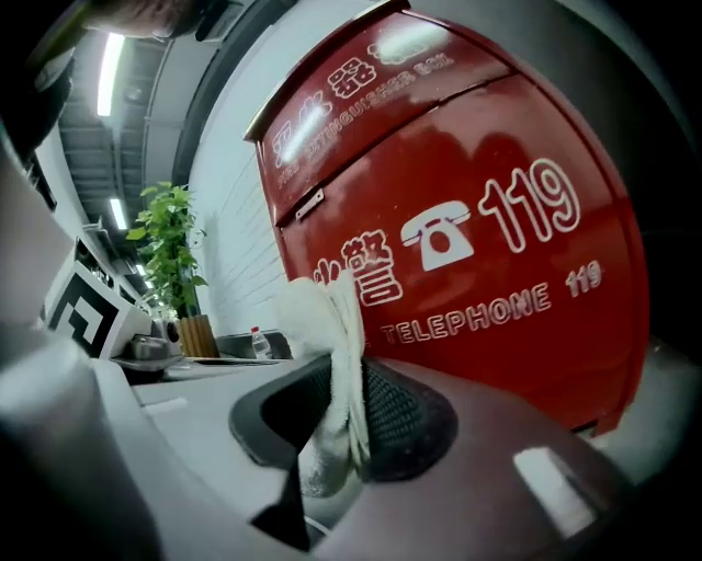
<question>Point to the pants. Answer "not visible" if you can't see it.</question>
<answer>not visible</answer>
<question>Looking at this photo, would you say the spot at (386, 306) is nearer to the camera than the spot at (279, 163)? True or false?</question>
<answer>True.</answer>
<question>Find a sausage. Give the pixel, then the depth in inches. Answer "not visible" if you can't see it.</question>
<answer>not visible</answer>
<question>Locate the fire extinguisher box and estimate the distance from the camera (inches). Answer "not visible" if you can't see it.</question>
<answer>(472, 230), 3.6 inches</answer>
